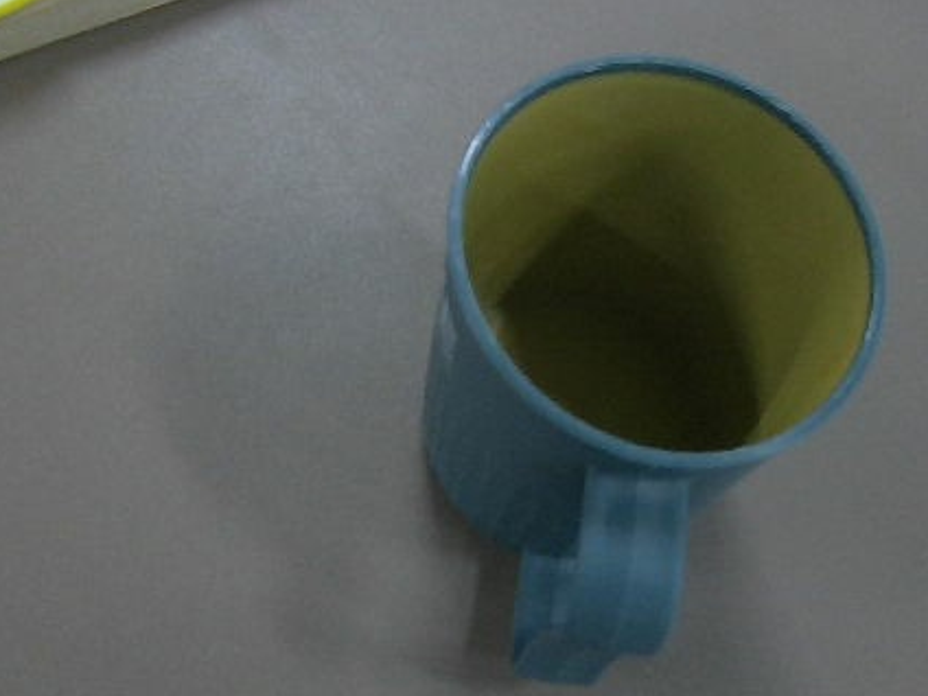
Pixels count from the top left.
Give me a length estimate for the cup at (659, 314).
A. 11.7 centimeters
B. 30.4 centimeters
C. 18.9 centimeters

A

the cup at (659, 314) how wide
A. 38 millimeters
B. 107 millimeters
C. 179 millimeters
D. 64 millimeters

D

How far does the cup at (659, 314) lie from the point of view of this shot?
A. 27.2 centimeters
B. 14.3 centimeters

A

